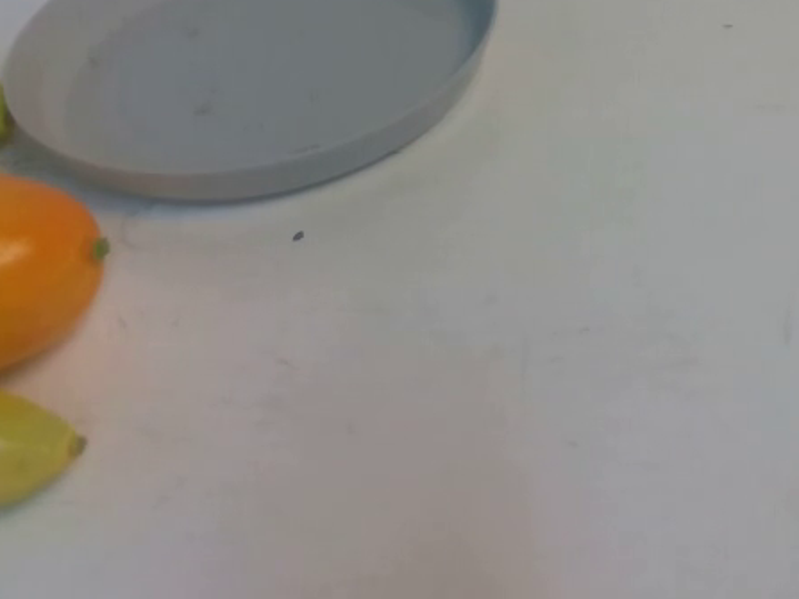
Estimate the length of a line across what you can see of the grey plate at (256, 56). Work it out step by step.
Real size ≈ 18.4 cm
Edges: (10, 104), (494, 8)
Size in pixels = √((494 − 10)² + (104 − 8)²) = 493 px
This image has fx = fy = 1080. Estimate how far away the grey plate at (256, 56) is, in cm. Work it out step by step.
Distance from the camera = focal length × real size / size in pixels = 1080 × 18.4 / 493 = 40.3 cm
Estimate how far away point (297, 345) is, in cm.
31.7
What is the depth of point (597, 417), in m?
0.287
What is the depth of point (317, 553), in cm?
26.5
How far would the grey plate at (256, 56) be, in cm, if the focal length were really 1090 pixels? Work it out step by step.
Distance from the camera = focal length × real size / size in pixels = 1090 × 18.4 / 493 = 40.7 cm
